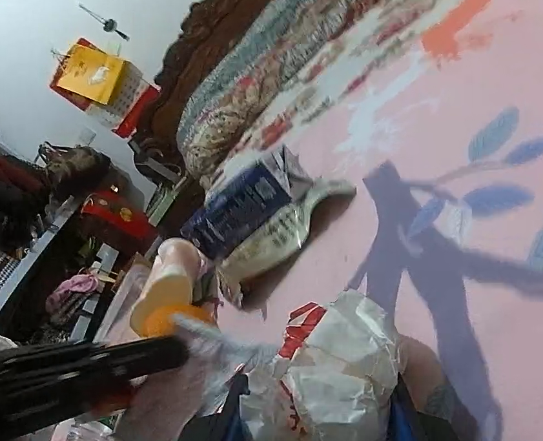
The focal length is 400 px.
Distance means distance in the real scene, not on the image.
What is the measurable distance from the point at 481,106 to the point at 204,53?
7.380 ft

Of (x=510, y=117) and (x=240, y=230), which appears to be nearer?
(x=510, y=117)

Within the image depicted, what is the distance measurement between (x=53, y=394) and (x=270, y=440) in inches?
4.63

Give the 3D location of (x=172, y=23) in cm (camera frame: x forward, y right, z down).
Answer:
(215.5, -61.1, -120.5)

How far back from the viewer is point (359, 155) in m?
0.300

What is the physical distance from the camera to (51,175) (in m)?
2.053

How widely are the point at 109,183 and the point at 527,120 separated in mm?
2467

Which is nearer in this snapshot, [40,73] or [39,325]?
[39,325]

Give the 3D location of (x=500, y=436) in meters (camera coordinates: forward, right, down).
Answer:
(0.086, 0.064, 0.059)

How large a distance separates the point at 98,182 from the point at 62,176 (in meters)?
0.281

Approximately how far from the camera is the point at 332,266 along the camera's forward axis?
0.221 metres

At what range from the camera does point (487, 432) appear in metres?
0.090

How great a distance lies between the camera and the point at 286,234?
27.2 centimetres

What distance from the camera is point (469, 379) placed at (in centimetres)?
10.8

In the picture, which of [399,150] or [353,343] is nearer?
[353,343]

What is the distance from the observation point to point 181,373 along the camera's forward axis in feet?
0.716

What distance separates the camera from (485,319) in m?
0.118
